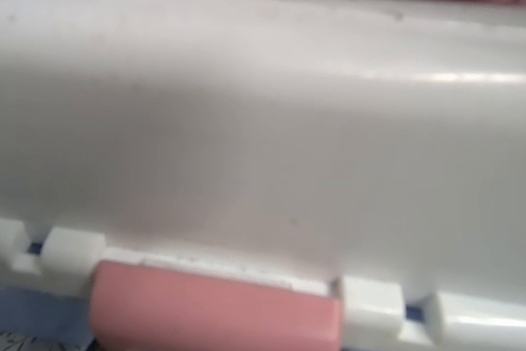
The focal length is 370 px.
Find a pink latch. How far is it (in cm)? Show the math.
Position in the image: (204, 324)
Edges: (91, 306), (340, 347)
Apparent size = √((340 − 91)² + (347 − 306)²) = 252 px
True size ≈ 4.5 cm
Depth = focal length × true size ÷ apparent size = 370 × 4.5 ÷ 252 = 6.6 cm
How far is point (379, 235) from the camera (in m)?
0.06
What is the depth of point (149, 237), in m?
0.07
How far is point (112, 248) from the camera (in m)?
0.07
